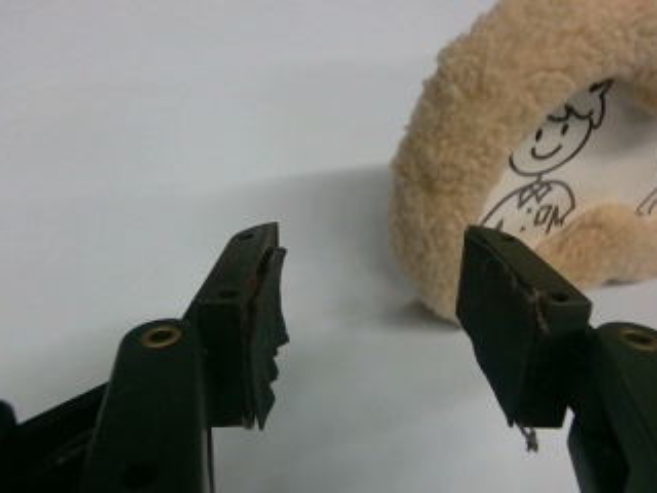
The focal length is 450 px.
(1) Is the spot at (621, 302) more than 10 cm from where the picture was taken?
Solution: yes
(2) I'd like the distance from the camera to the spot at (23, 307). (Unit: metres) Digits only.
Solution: 0.169
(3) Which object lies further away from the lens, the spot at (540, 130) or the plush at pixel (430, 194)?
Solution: spot at (540, 130)
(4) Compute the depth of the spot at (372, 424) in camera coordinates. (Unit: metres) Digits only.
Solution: 0.162
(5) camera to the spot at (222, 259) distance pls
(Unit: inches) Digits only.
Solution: 3.5
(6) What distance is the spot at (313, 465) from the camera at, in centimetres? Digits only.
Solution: 15.0
